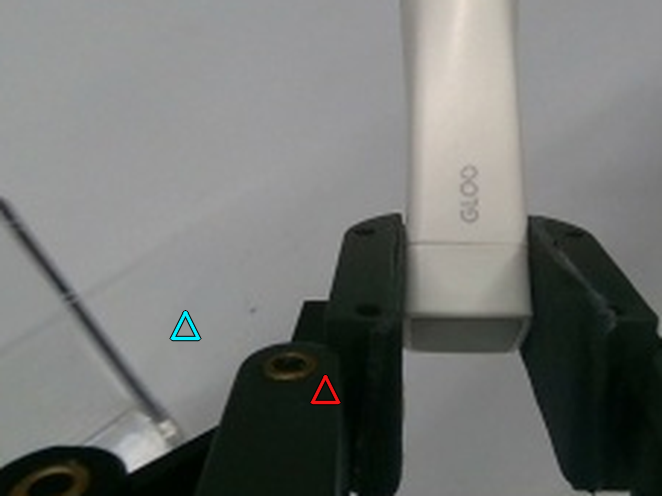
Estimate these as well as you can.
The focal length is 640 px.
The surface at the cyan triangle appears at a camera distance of 0.218m.
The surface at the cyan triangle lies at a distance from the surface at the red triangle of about 0.158m.
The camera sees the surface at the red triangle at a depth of 0.067m.
